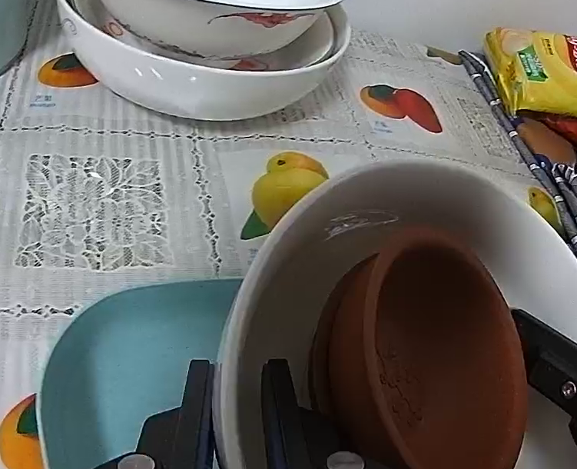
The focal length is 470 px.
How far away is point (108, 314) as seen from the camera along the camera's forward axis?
0.168m

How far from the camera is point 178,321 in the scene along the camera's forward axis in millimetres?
190

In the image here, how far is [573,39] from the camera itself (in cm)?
42.4

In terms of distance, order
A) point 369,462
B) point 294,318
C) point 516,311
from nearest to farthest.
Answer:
point 369,462 → point 294,318 → point 516,311

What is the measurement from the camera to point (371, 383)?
0.288ft

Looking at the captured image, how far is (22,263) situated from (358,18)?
0.403 m

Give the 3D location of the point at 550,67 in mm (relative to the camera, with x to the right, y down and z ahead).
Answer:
(278, -175, 418)

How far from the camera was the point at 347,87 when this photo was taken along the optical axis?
377 mm

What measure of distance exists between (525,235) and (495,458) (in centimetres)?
6.6

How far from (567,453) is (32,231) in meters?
0.249

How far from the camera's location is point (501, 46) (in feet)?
1.460

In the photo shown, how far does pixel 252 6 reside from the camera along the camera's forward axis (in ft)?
0.716

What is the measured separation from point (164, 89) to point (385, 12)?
1.050ft

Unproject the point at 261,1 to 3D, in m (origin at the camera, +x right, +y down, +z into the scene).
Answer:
(-0.017, -0.178, 0.331)

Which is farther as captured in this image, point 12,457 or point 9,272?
point 9,272

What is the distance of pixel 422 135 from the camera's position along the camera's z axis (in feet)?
1.238

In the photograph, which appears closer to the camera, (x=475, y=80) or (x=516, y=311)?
(x=516, y=311)

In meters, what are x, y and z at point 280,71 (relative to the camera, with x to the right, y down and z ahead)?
(-0.003, -0.086, 0.241)

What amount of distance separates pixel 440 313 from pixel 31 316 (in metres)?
0.174

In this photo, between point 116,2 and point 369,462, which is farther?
point 116,2

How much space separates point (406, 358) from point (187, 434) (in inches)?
2.97

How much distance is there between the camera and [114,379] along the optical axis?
0.172 m

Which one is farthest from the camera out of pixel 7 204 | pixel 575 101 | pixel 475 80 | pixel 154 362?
pixel 475 80
